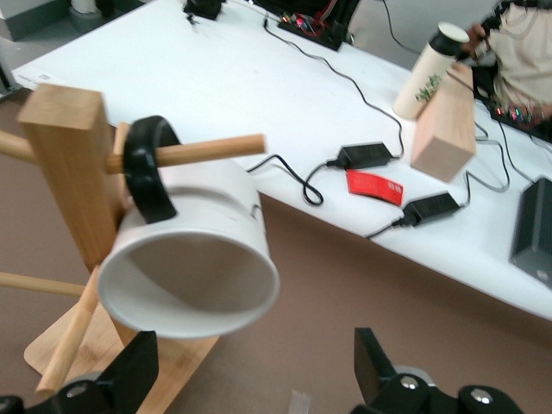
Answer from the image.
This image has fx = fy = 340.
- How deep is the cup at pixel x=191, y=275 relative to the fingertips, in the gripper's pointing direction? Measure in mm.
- ~56 mm
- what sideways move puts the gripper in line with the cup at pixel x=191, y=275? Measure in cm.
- left: 4.7 cm
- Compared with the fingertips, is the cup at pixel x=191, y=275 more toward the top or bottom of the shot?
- top
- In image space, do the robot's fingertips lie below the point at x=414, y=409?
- no
